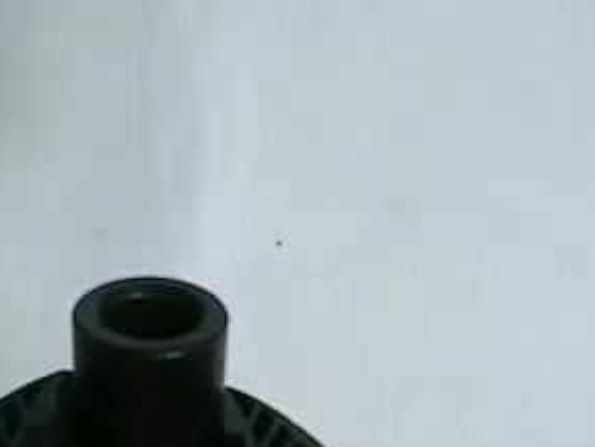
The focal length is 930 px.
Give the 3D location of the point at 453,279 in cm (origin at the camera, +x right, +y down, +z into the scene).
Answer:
(3.4, 1.2, 20.9)

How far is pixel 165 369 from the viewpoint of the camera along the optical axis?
119mm

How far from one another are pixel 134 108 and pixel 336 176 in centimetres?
4.4

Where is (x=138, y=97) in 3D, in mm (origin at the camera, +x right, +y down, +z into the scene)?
(-32, -25, 187)

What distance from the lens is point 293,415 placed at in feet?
0.699

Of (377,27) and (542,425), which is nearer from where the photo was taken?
(377,27)

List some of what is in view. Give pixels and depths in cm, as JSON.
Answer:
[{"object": "black sleeve", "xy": [153, 425], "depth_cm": 12.1}]

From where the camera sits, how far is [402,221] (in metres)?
0.203

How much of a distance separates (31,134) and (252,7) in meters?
0.051

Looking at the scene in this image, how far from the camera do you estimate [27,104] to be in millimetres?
183

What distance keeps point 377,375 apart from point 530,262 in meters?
0.041

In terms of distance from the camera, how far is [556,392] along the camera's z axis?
0.724ft

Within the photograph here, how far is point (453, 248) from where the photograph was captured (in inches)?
8.13

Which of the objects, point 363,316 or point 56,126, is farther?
point 363,316

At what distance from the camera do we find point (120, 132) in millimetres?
188

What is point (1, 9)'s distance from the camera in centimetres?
17.8

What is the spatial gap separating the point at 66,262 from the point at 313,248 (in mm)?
53
